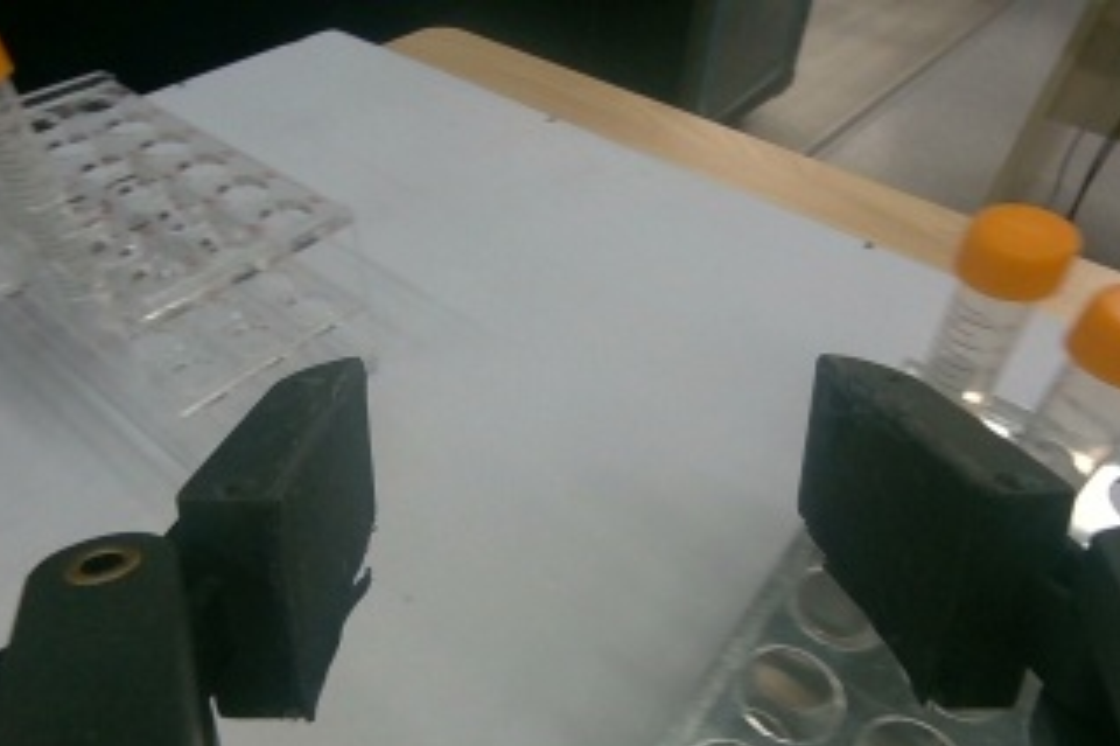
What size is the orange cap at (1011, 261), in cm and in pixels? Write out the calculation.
Physical size ≈ 2.0 cm
Opposite edges: (995, 295), (1039, 207)
Size in the image = √((1039 - 995)² + (295 - 207)²) = 98 px
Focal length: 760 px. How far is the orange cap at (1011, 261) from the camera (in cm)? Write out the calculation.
Distance = focal length × physical size / size in the image = 760 × 2.0 / 98 = 15.5 cm
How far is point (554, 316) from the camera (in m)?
0.33
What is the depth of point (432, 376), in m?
0.30
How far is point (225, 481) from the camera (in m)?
0.07
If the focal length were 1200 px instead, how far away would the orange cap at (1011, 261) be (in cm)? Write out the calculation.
Distance = focal length × physical size / size in the image = 1200 × 2.0 / 98 = 24.5 cm
